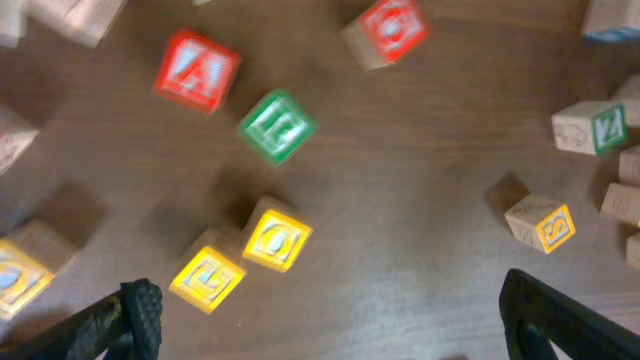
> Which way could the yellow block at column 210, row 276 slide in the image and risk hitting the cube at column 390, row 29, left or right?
Right.
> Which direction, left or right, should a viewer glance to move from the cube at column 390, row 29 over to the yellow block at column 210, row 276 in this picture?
Left.
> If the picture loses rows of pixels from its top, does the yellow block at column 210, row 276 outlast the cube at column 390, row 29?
Yes.
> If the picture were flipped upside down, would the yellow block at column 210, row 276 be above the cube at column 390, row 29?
Yes.
